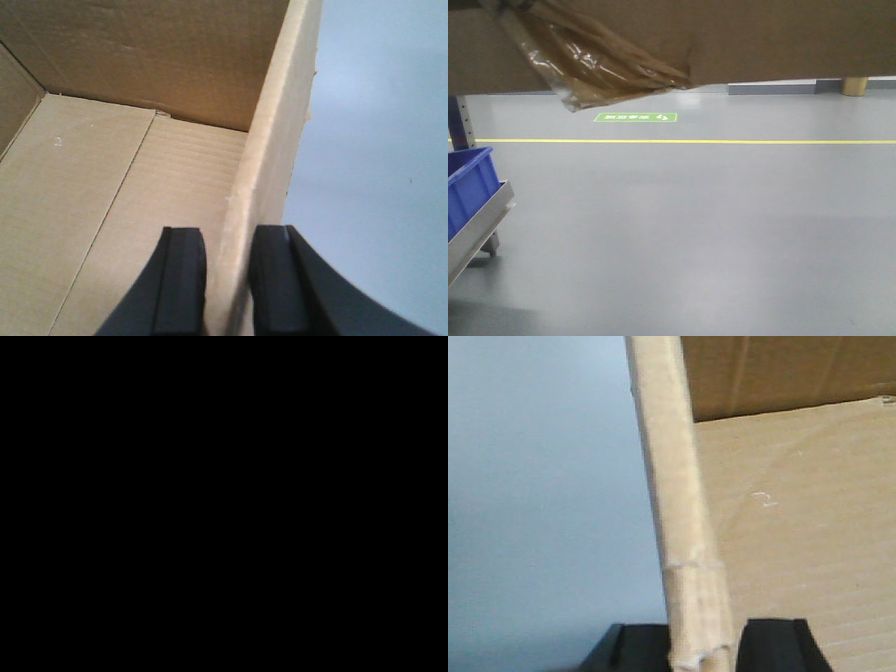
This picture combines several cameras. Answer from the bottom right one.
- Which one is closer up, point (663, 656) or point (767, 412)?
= point (663, 656)
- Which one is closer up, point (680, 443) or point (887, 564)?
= point (680, 443)
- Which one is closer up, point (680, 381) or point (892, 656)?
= point (680, 381)
